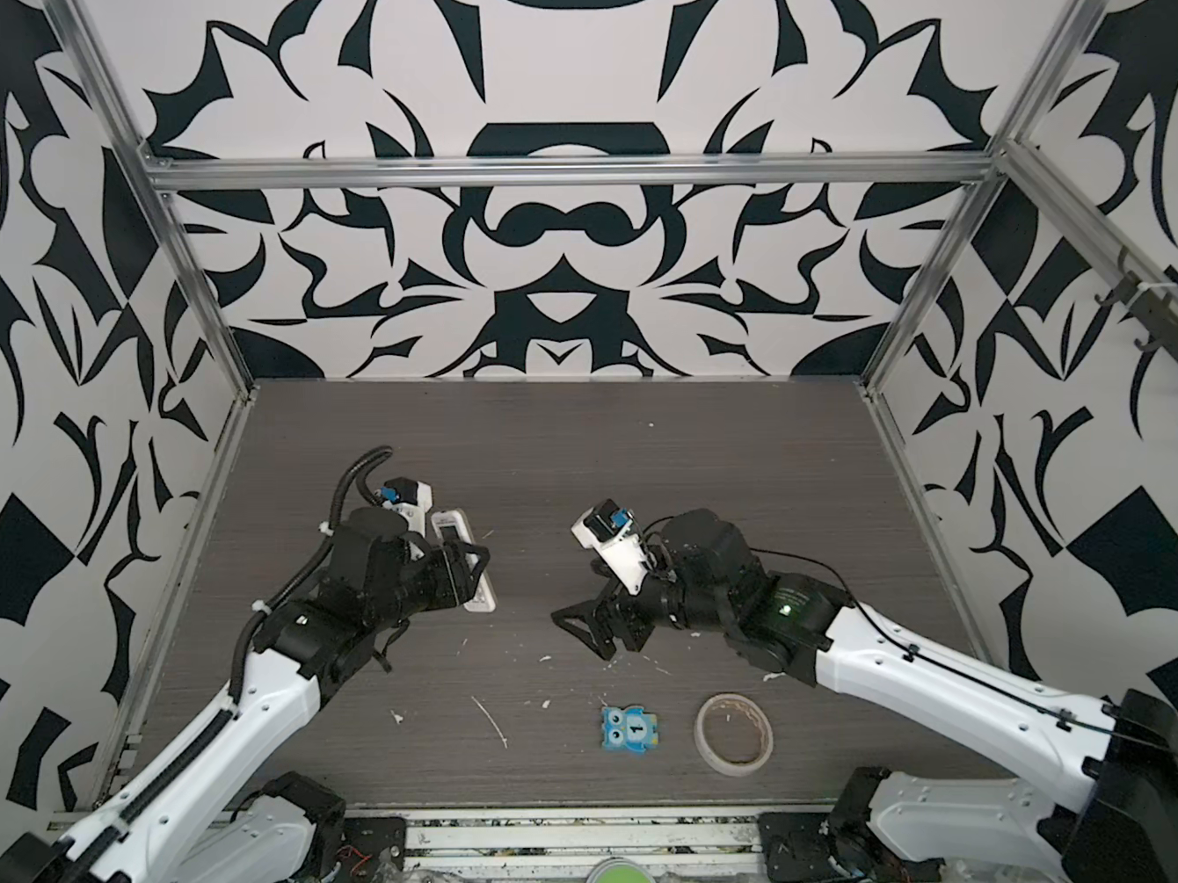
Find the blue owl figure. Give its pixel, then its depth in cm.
(635, 727), 82.9 cm
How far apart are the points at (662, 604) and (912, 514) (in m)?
0.651
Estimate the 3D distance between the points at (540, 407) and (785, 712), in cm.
63.9
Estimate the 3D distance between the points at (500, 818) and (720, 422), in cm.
74.5
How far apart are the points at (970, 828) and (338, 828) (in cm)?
57.3
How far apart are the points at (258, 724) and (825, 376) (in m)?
1.135
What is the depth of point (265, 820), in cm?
61.0
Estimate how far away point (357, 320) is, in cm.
116.6
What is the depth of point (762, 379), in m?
1.270
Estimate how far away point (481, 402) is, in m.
1.249
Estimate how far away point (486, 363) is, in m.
1.250
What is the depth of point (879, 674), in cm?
50.5
